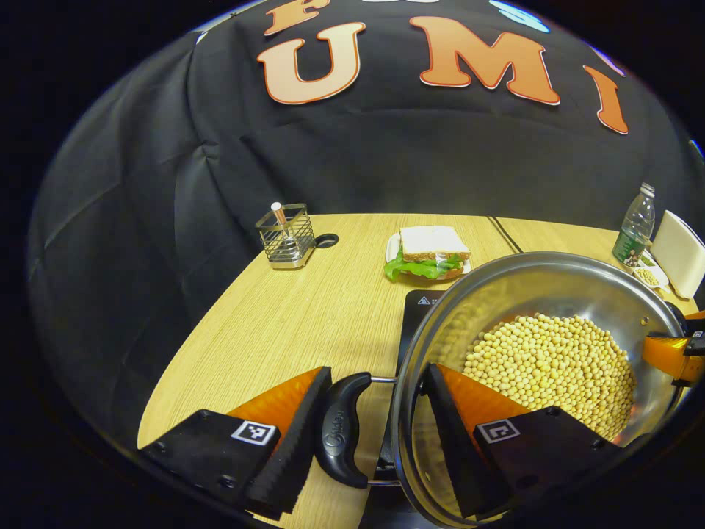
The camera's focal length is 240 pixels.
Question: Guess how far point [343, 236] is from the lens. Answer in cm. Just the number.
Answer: 56.0

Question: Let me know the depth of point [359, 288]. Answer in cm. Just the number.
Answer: 40.3

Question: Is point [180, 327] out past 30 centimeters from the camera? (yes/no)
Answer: Yes

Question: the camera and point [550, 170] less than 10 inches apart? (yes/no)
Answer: No

